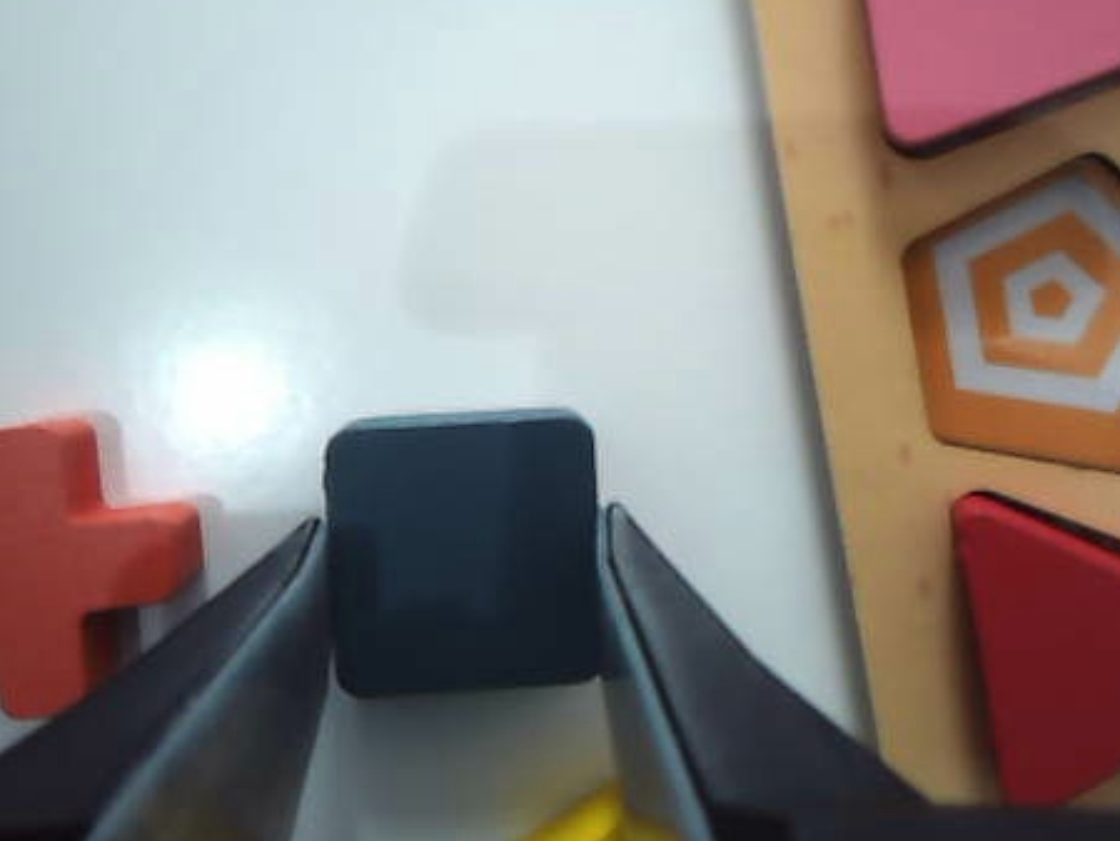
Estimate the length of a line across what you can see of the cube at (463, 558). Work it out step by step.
Real size ≈ 3.3 cm
Edge pixels: (456, 416), (470, 693)
Apparent size = √((470 - 456)² + (693 - 416)²) = 277 px
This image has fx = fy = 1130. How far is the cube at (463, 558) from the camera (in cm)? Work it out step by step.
Depth = focal length · real size / apparent size = 1130 · 3.3 / 277 = 13.5 cm
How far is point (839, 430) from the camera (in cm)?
14.0
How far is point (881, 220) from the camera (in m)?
0.137
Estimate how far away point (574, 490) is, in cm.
13.4
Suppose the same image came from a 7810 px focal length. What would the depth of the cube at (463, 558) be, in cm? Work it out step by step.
Depth = focal length · real size / apparent size = 7810 · 3.3 / 277 = 93.0 cm
